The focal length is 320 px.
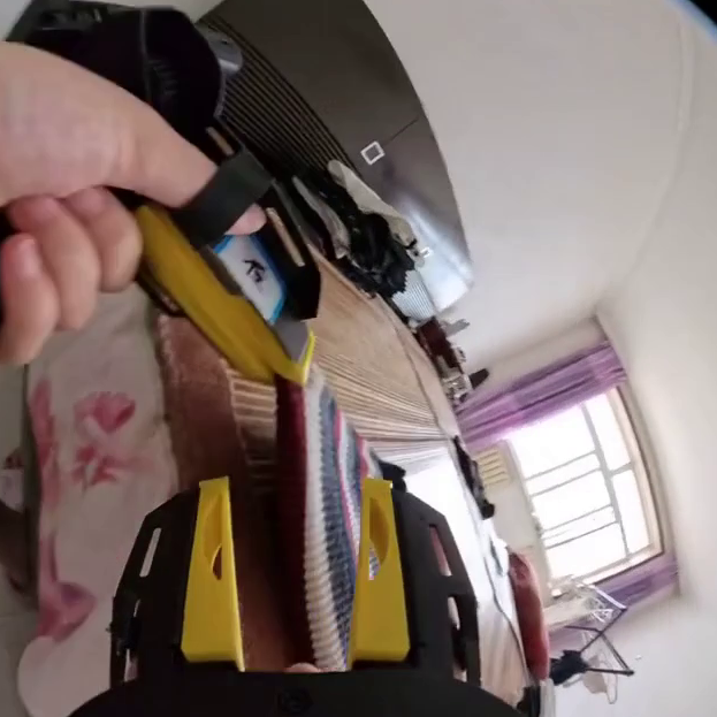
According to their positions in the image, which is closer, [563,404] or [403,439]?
[403,439]

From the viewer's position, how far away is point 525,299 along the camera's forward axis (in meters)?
3.71

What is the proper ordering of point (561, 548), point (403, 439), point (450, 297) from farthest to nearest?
point (561, 548)
point (450, 297)
point (403, 439)

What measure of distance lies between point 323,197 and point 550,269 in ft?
9.94

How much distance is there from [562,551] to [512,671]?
493.7 cm

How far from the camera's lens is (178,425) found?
241mm

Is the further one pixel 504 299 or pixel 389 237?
pixel 504 299

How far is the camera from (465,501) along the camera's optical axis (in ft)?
4.48

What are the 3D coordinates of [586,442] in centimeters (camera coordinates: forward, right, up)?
(479.8, 393.0, -114.9)

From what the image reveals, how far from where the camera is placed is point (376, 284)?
1.38 meters

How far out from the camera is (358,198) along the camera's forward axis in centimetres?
118.0

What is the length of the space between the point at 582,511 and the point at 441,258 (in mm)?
4961

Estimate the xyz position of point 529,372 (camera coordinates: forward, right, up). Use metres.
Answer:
(5.164, 2.851, -0.103)

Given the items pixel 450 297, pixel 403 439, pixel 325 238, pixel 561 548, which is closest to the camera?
pixel 403 439

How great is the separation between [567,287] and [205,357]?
4.54m

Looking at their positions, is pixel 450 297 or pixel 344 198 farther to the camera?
pixel 450 297

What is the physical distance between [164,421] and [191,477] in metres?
0.05

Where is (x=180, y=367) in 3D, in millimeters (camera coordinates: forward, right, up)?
(276, -164, -2)

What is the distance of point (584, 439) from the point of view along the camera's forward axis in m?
4.82

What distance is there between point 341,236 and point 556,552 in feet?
19.74

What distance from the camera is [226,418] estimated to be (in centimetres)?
29.1

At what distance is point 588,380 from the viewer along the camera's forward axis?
4.79 m

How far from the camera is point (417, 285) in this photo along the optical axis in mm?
2616
